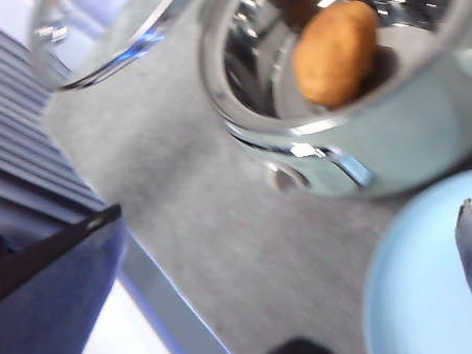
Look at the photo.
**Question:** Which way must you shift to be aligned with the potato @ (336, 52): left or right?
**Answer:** Right

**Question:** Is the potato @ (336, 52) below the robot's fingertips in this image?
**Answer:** No

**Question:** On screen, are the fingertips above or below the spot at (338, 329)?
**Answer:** Above

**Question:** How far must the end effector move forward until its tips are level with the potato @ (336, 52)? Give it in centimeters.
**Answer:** 25.7 centimeters

